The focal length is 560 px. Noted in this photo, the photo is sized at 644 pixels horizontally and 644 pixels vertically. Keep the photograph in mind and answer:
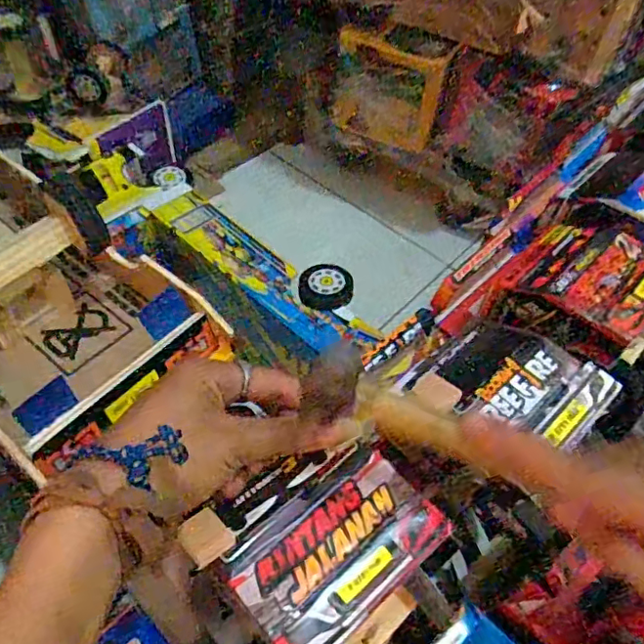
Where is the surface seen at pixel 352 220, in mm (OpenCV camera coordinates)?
(50, -168, 925)

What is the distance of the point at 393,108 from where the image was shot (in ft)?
2.507

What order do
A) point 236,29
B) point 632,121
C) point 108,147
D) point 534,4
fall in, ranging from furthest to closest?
point 236,29
point 108,147
point 534,4
point 632,121

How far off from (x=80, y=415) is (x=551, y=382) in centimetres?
29.7

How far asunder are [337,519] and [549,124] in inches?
23.85

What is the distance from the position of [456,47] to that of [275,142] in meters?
0.336

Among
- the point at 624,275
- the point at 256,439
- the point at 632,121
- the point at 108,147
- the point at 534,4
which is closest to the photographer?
the point at 256,439

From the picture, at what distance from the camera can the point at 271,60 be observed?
86.9cm

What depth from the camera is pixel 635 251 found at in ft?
1.353

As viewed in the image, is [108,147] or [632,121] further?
[108,147]

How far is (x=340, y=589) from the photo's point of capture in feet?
0.832

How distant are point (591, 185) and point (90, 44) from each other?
25.13 inches

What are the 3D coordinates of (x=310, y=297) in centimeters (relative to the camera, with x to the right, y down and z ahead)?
(-1.3, -2.7, 62.8)

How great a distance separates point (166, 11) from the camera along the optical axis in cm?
81.3

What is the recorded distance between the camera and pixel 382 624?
293mm

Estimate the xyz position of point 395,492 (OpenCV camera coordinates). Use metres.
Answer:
(0.038, 0.088, 0.289)

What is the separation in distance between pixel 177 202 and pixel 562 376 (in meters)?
0.479

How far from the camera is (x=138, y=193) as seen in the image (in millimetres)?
697

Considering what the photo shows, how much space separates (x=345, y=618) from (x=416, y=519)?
0.057m

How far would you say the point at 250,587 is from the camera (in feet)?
0.843

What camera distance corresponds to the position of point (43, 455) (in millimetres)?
347

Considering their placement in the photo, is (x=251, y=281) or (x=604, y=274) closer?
(x=604, y=274)

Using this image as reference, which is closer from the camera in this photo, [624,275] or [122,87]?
[624,275]
